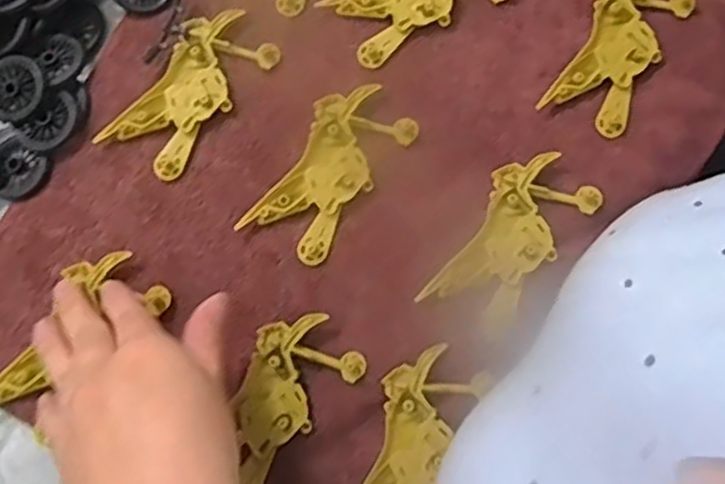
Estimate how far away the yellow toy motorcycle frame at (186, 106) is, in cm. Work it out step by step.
Edge pixels: (242, 9), (129, 139)
Actual size ≈ 9.8 cm
Size in the image = √((242 - 129)² + (139 - 9)²) = 172 px
Focal length ≈ 730 px
Depth = focal length · actual size / size in the image = 730 · 9.8 / 172 = 41.6 cm
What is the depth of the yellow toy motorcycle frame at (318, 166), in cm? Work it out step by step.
Edge pixels: (371, 84), (266, 225)
Actual size ≈ 9.7 cm
Size in the image = √((371 - 266)² + (225 - 84)²) = 176 px
Depth = focal length · actual size / size in the image = 730 · 9.7 / 176 = 40.2 cm
